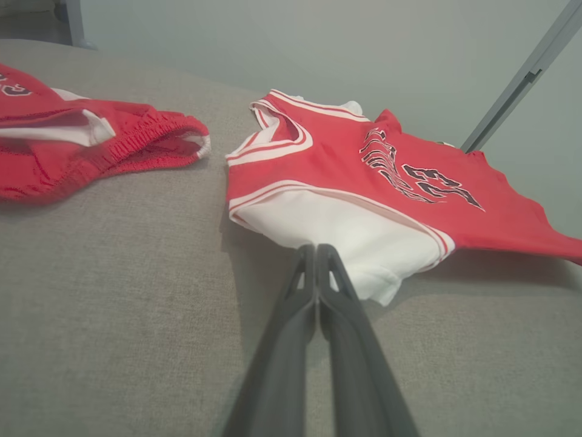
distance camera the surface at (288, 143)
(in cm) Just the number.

30.5

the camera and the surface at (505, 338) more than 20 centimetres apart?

Yep

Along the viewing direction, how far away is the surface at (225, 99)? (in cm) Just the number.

39.2

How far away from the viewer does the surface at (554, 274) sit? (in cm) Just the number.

31.4

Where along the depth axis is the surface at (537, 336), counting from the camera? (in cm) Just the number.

24.8

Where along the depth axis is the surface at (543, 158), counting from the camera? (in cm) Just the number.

84.6

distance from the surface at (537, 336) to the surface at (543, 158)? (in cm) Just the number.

86.9

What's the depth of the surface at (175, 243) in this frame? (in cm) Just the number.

21.9

